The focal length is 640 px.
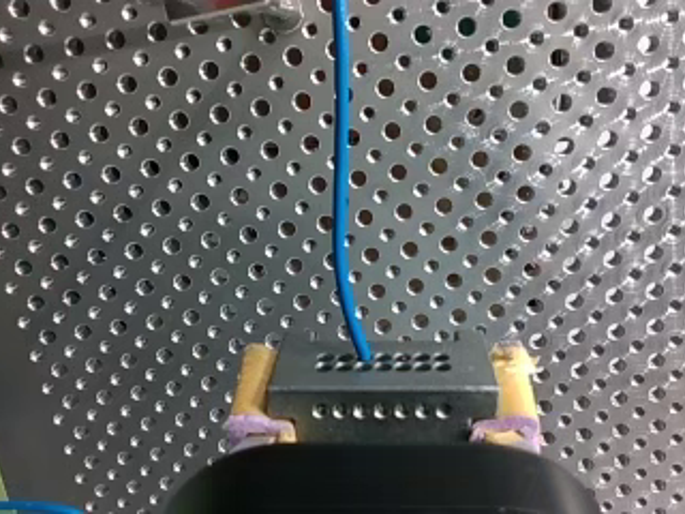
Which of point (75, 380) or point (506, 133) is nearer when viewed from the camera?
point (506, 133)

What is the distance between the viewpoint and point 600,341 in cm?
33.3

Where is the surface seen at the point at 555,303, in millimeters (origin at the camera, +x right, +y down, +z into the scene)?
(110, 24, 329)

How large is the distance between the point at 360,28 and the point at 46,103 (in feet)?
0.511

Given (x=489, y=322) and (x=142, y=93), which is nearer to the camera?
(x=142, y=93)

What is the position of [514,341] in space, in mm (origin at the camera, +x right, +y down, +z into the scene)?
(92, 45, 337)

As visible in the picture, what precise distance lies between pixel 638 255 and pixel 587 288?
0.029 meters

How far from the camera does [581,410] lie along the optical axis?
1.136ft

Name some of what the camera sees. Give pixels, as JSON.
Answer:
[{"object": "black connector", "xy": [377, 386]}, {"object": "blue cable", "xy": [343, 161]}]

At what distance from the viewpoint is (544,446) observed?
1.160 ft

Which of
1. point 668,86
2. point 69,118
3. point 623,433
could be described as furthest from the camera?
point 623,433

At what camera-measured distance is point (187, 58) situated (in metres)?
0.307

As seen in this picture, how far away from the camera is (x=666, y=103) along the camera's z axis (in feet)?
0.970

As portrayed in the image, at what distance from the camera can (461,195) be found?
316 mm

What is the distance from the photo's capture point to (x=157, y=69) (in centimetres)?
31.0

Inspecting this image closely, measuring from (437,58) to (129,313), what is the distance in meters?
0.205

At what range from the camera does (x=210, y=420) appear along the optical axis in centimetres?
36.6

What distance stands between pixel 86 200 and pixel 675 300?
30.3 centimetres
